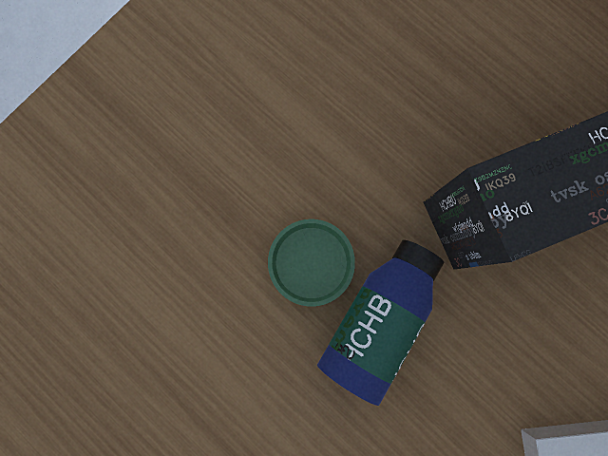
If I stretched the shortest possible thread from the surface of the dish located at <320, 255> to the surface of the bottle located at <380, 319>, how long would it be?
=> 10 millimeters.
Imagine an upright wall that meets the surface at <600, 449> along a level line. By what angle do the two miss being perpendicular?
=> 0°.
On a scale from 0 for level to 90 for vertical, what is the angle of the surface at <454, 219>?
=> 90°.
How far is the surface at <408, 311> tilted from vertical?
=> 73°.
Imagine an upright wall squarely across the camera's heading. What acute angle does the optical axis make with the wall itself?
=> 8°.
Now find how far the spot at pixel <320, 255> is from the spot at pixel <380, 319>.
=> 68 millimeters.
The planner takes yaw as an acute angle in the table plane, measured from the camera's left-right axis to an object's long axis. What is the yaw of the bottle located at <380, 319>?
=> 59°.
